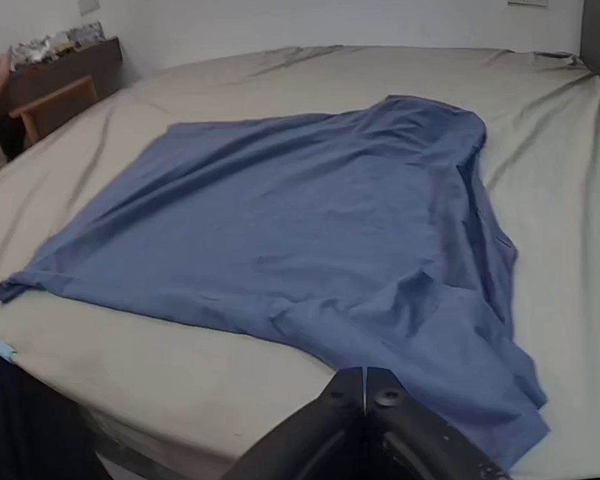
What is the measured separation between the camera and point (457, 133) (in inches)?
19.96

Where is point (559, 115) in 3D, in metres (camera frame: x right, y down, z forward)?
(0.531, -0.260, 0.562)

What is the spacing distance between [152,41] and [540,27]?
6.037 ft

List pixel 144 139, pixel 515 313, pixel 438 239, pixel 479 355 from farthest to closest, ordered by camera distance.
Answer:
pixel 144 139 > pixel 438 239 > pixel 515 313 > pixel 479 355

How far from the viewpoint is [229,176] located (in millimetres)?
533

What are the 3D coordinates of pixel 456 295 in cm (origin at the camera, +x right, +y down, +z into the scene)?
(13.3, 5.0, 28.1)

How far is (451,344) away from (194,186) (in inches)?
16.36

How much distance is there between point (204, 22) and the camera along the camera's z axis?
1442mm

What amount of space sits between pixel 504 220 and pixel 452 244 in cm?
8.6

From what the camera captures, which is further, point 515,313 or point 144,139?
point 144,139

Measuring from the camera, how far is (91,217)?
1.636ft

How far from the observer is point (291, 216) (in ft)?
1.386

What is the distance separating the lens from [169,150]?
0.662m

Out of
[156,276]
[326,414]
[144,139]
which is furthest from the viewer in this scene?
[144,139]

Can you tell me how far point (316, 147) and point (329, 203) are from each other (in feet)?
0.556

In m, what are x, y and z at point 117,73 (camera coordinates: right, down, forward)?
(-1.064, -0.894, 1.700)

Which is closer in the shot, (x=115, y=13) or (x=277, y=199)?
(x=277, y=199)

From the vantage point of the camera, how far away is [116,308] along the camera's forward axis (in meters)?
0.345

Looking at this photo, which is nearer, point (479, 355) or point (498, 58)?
point (479, 355)

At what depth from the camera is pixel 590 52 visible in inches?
34.82

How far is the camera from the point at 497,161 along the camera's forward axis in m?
0.455

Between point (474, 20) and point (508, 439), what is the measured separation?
1.483 meters

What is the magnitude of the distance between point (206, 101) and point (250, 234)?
668 mm
